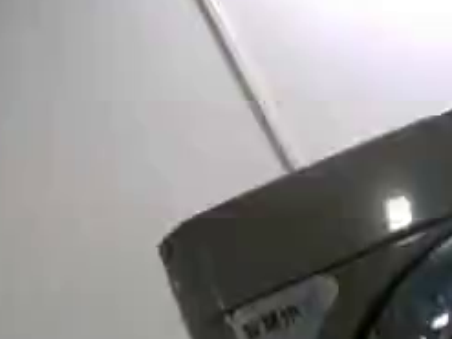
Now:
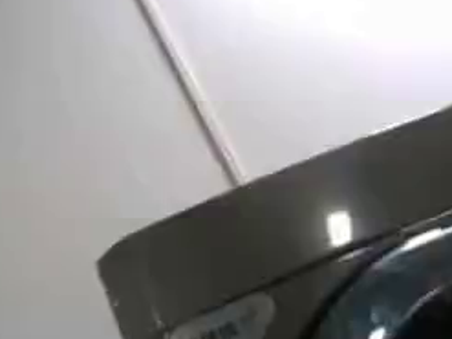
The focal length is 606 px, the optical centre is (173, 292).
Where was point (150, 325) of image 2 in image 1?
[211, 306]
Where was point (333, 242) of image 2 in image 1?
[398, 224]
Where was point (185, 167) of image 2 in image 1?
[241, 154]
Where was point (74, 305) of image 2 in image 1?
[130, 292]
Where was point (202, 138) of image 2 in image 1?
[257, 125]
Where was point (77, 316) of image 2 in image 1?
[134, 303]
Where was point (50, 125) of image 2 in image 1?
[106, 115]
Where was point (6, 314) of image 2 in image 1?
[64, 301]
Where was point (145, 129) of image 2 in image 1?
[200, 117]
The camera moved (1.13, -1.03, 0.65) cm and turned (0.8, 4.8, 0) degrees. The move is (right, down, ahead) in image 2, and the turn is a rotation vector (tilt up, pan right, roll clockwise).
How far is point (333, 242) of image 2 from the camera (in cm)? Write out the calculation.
Same point in image 1: (398, 224)
Lens distortion: small
With the camera's turn undone = (398, 224) rotated by (-0.8, -4.8, 0) degrees = (342, 234)
Shift in x = 342 − 333 = 9 px, too small to triangulate
Depth ≈ 69.1 cm
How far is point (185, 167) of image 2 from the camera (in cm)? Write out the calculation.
Same point in image 1: (241, 154)
Lens distortion: small
With the camera's turn undone = (241, 154) rotated by (-0.8, -4.8, 0) degrees = (190, 164)
Shift in x = 190 − 185 = 5 px, too small to triangulate
Depth ≈ 167.8 cm
